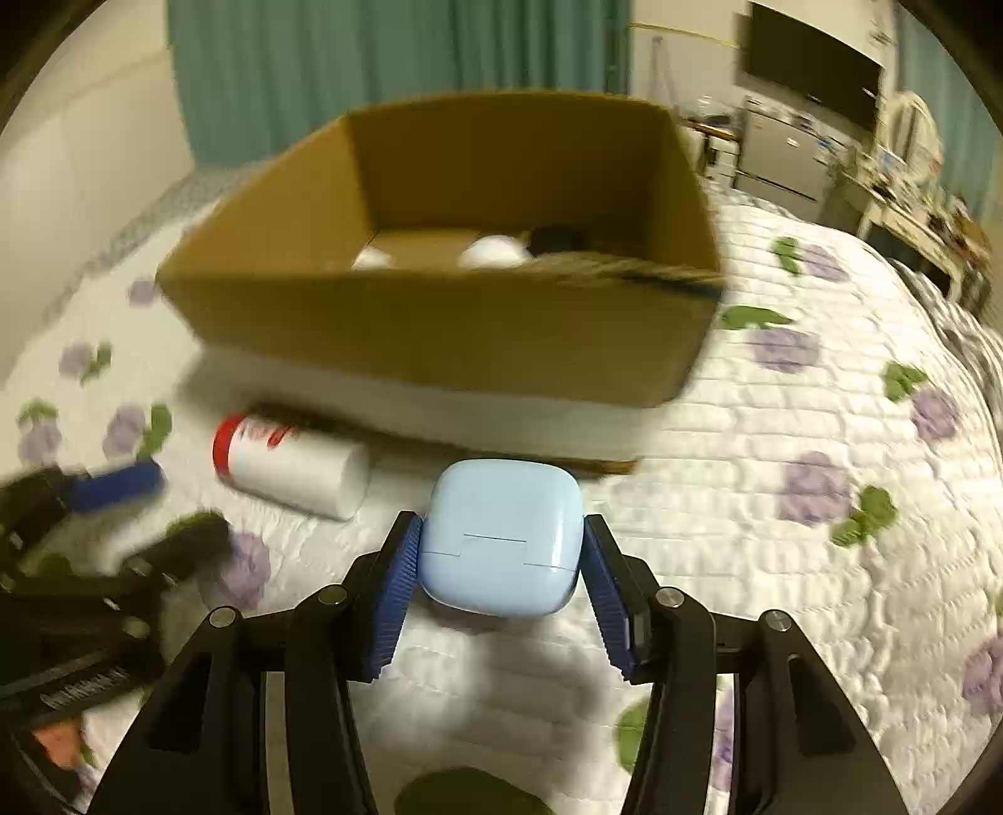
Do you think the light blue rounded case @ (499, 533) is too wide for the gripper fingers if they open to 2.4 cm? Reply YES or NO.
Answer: YES
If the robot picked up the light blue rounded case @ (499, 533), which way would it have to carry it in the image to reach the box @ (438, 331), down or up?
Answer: up
